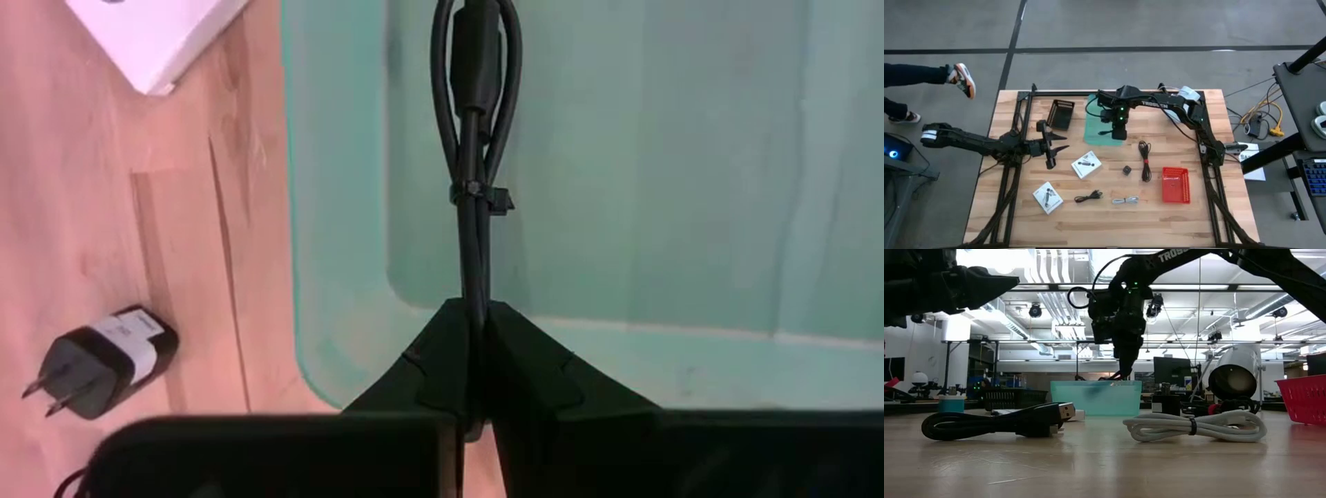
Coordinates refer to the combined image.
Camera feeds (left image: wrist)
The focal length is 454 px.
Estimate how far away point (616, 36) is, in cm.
16.0
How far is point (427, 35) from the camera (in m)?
0.171
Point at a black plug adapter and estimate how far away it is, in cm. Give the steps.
Pixel: (101, 356)
Opposite edges: (74, 329), (124, 400)
Size in pixels = sqrt((124 - 74)^2 + (400 - 329)^2) = 87 px
Physical size: about 3.7 cm
Depth = focal length * physical size / size in pixels = 454 * 3.7 / 87 = 19.3 cm
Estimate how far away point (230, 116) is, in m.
0.191
